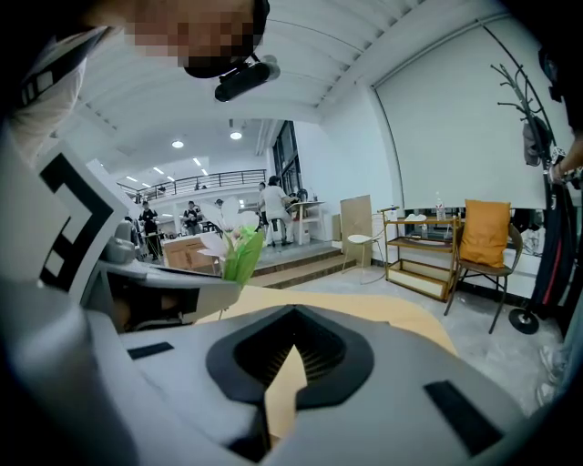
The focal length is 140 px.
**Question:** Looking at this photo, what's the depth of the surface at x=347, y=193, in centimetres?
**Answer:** 206 cm

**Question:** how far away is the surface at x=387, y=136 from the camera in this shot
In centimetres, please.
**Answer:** 128 cm

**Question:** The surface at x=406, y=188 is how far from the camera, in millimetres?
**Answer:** 1325 mm

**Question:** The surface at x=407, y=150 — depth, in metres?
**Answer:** 1.17 m

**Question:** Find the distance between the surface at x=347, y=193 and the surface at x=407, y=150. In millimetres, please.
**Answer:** 1052 mm

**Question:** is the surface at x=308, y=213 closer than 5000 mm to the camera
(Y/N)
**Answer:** Y

